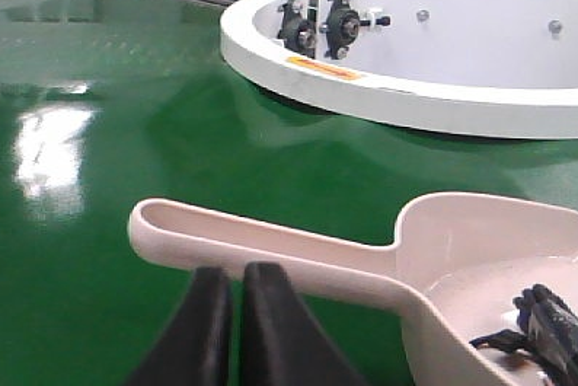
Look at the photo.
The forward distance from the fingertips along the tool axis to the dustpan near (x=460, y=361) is 5 inches.
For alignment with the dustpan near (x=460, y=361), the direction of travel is right.
